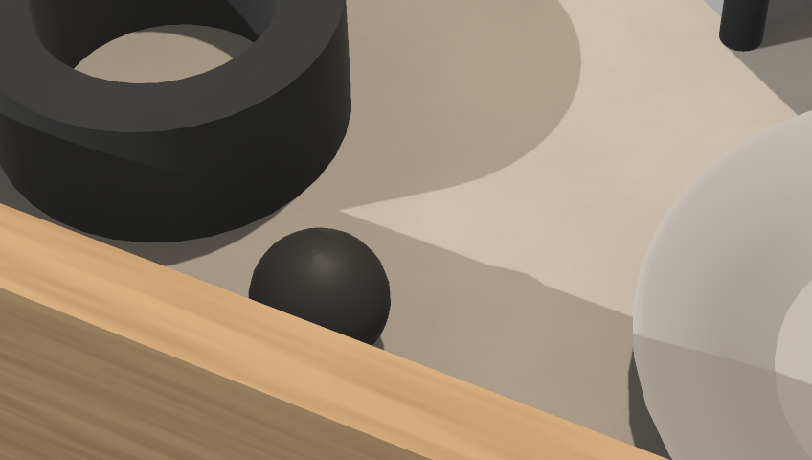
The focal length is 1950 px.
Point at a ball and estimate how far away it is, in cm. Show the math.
Pixel: (326, 282)
Edge pixels: (265, 253), (389, 300)
Apparent size = sqrt((389 - 265)^2 + (300 - 253)^2) = 133 px
Actual size ≈ 3.7 cm
Distance from the camera = focal length * actual size / apparent size = 1950 * 3.7 / 133 = 54.2 cm
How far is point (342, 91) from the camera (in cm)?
59.9
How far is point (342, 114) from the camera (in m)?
0.60
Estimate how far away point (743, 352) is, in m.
0.55
